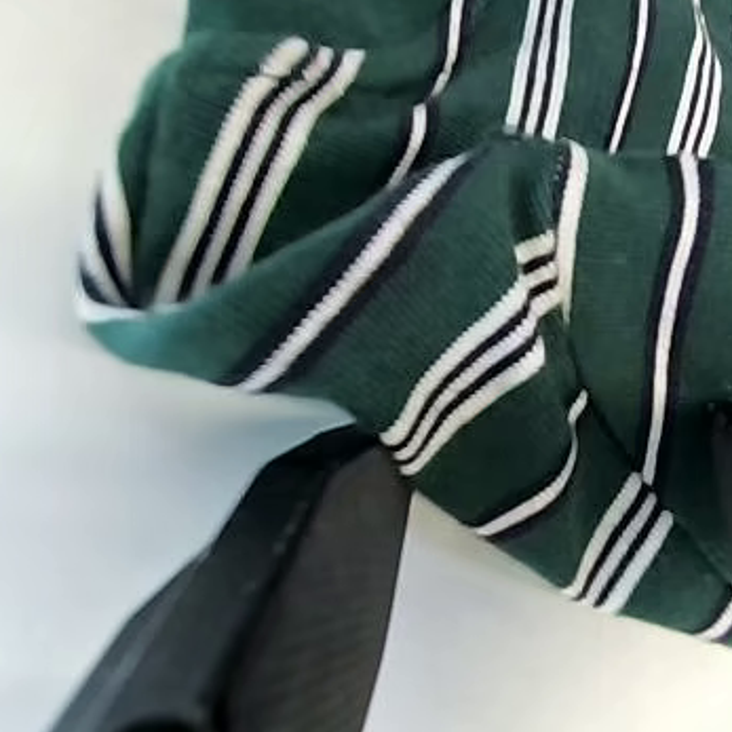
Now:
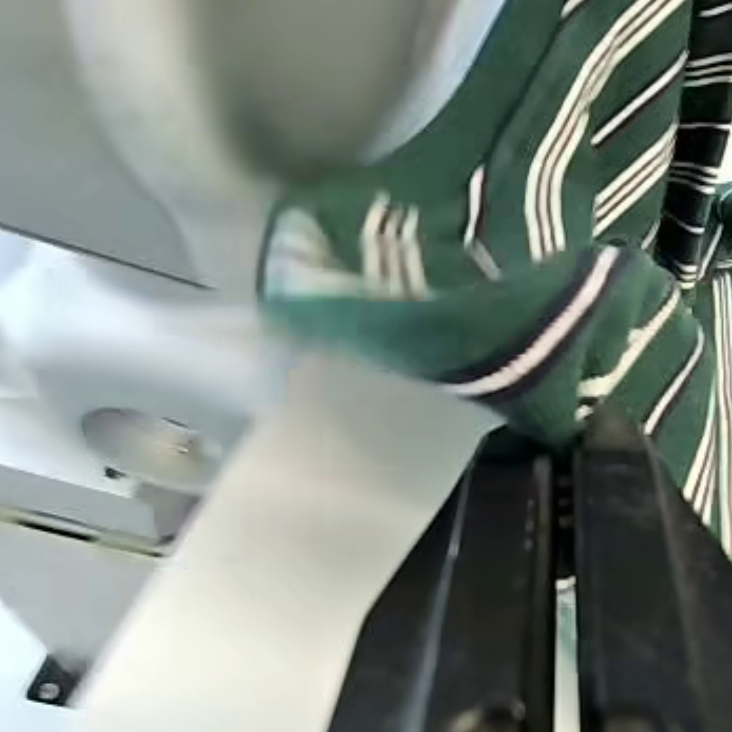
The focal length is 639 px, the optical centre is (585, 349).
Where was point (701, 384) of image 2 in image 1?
moved
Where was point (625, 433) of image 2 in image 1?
on the gripper
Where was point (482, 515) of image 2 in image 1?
on the gripper
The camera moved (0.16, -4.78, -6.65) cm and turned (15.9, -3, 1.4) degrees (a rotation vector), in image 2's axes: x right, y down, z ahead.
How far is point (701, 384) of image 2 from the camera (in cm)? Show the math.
Same point in image 1: it moved, so can't triangulate
Estimated depth ~ 13.1 cm
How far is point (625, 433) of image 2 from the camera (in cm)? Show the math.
Same point in image 1: it moves with the camera, so can't triangulate
Estimated depth ~ 7.6 cm
